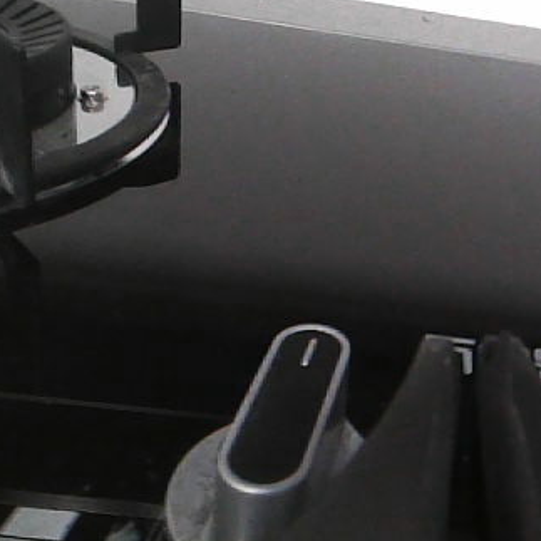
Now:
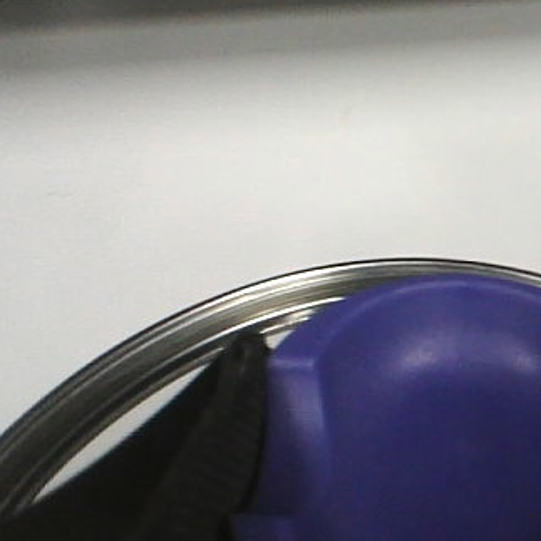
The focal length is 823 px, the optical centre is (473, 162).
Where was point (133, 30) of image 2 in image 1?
out of view
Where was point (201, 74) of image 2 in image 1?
out of view
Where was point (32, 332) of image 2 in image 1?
out of view
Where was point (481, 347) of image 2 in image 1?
out of view
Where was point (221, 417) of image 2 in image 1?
on the gripper
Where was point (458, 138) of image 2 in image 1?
out of view
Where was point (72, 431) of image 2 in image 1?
moved
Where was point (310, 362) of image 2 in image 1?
moved
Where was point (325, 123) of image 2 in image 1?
out of view
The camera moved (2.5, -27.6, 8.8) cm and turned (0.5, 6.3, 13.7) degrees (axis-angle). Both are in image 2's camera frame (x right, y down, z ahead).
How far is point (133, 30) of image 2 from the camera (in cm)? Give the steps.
Match in image 1: out of view, so can't triangulate
Depth ≈ 34.6 cm
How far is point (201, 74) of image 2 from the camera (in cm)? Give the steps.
Match in image 1: out of view, so can't triangulate
Depth ≈ 36.0 cm
